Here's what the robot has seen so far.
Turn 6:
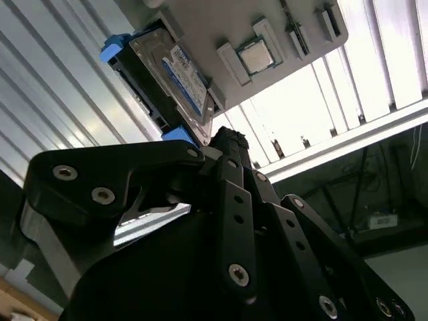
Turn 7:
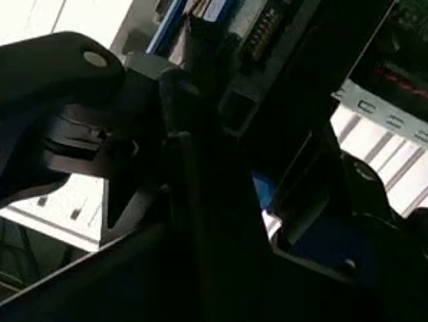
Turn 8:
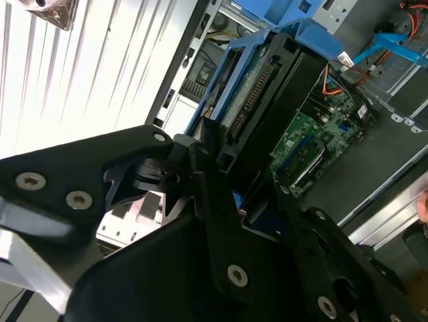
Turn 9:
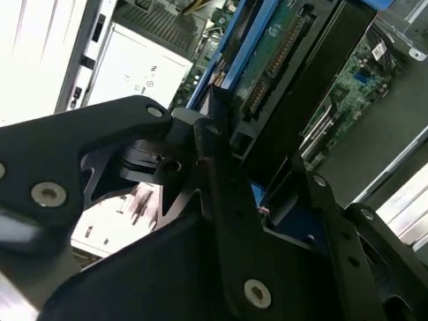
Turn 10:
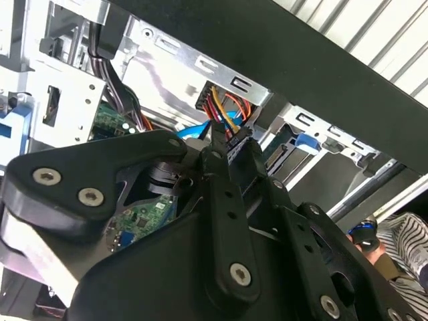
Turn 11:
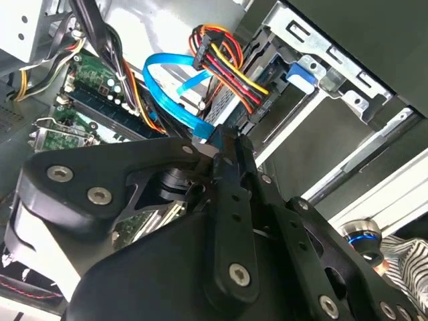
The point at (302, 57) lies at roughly 14.4 centimetres from the camera.
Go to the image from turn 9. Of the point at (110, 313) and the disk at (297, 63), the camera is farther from the disk at (297, 63).
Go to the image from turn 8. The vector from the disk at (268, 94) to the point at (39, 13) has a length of 48.2 centimetres.
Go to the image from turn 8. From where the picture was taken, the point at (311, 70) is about 10.7 centimetres away.
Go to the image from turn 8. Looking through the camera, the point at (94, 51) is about 46.5 centimetres away.
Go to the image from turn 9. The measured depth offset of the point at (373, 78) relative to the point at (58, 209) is 39.5 centimetres.
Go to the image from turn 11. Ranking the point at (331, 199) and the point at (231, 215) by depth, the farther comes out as the point at (331, 199).
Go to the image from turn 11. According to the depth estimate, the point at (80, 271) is 6.1 centimetres from the camera.
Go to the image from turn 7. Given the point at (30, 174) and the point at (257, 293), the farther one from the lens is the point at (30, 174).
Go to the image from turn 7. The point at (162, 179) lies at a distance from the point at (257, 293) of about 2.9 centimetres.
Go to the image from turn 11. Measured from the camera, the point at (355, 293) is 8.7 centimetres away.
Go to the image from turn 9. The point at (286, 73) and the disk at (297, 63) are 0.4 centimetres apart.
